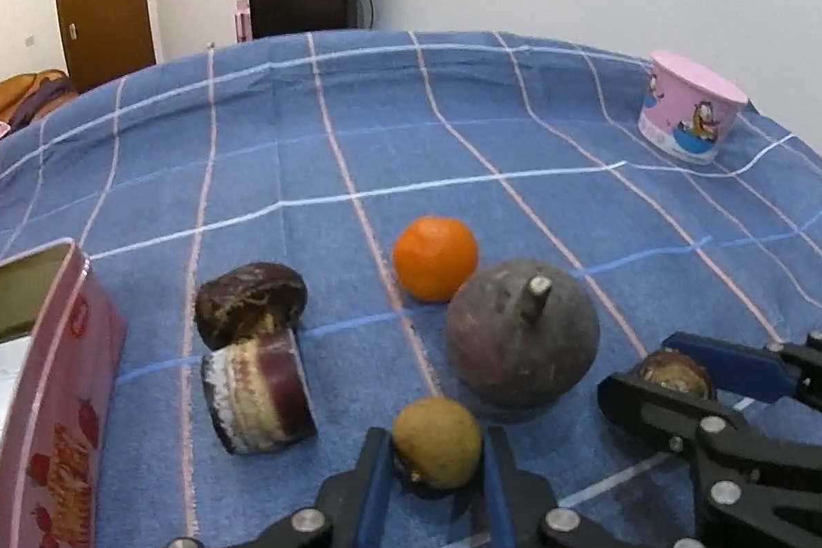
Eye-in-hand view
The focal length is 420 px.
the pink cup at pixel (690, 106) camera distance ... 28 centimeters
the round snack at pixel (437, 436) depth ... 11 centimeters
